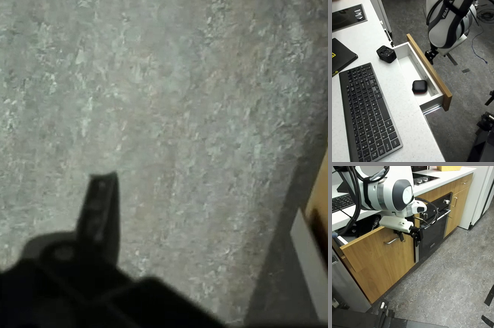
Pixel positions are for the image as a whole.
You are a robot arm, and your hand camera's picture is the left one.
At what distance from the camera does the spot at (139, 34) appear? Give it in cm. Close to 89.0cm.
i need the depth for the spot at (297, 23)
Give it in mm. Looks like 870mm.
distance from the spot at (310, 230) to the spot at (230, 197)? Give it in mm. I'd say 264mm.
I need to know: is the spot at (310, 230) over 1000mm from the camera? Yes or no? no
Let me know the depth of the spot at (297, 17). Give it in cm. The depth is 86.7cm.
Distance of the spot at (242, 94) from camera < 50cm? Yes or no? no
